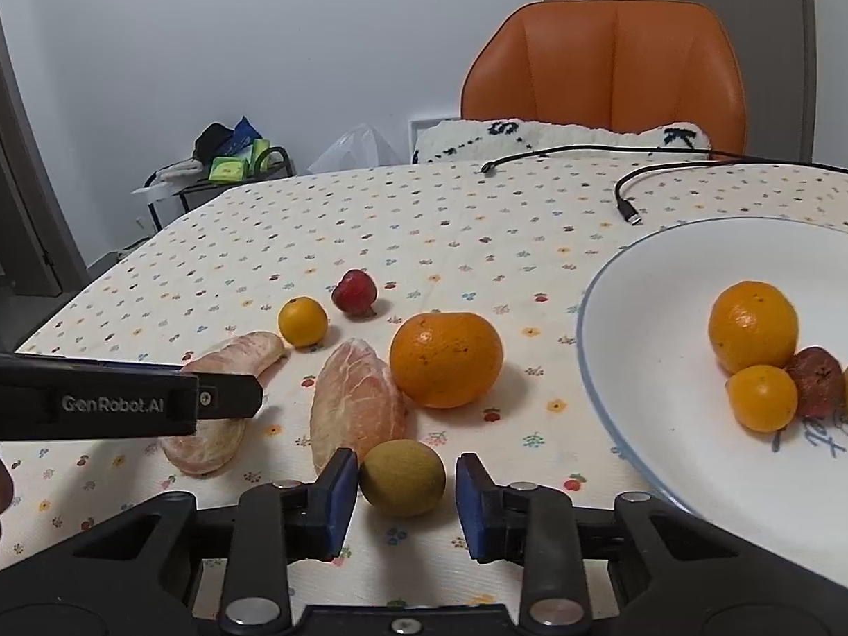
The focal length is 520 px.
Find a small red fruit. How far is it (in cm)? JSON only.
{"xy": [354, 295], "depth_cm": 26.8}
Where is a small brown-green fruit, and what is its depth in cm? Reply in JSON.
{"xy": [400, 474], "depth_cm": 14.0}
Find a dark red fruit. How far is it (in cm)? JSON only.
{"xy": [816, 373], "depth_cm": 14.4}
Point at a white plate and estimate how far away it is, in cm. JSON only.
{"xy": [666, 376], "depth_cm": 18.5}
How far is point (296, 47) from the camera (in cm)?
161.2
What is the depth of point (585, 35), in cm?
70.7
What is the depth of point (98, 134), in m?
2.070
